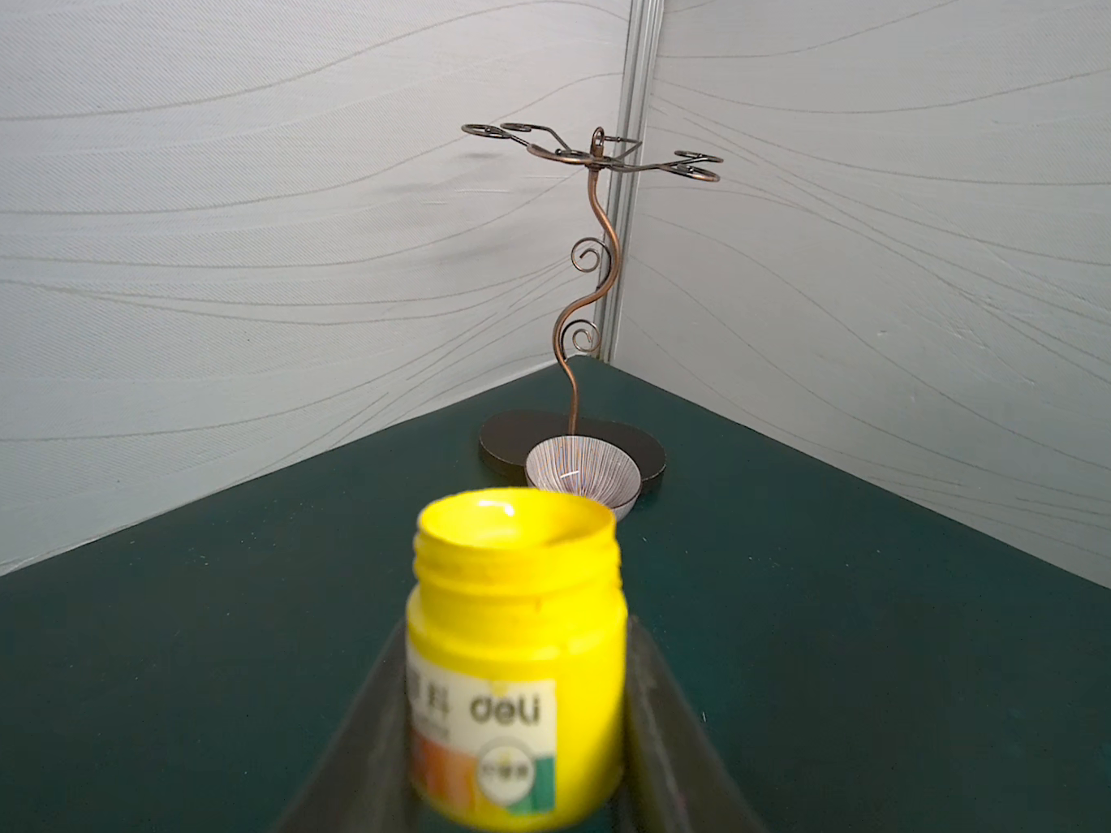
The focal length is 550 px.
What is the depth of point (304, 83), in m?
0.501
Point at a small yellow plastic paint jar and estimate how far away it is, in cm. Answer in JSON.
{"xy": [514, 682], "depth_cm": 6.8}
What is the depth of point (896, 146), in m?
0.600
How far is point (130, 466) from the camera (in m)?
0.492
